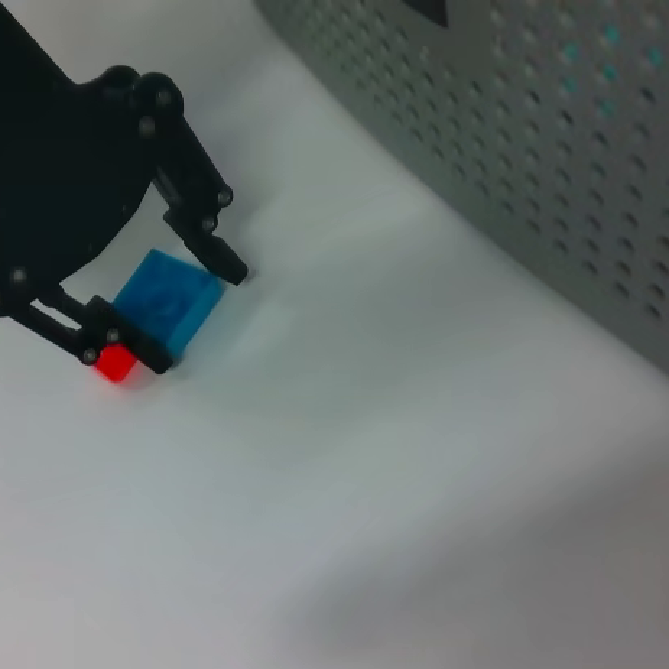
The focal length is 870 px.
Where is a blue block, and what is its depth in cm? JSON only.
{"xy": [169, 296], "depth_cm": 32.2}
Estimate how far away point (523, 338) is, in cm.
27.9
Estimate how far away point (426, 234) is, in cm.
30.8
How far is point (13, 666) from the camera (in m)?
0.286
